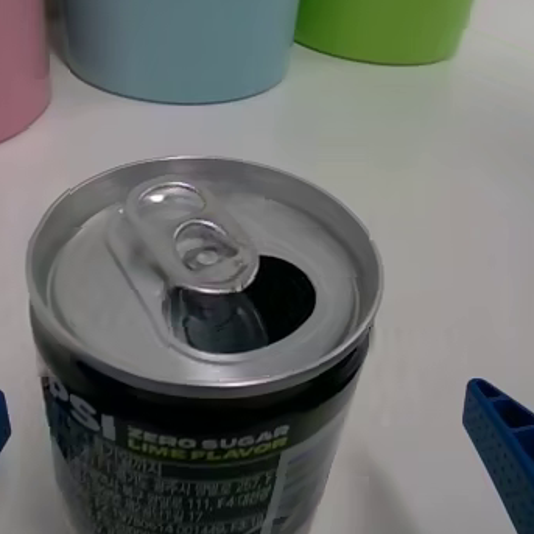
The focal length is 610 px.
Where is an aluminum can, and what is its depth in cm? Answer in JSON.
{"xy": [203, 416], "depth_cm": 7.5}
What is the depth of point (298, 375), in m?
0.077
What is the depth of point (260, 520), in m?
0.094
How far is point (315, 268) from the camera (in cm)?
9.6
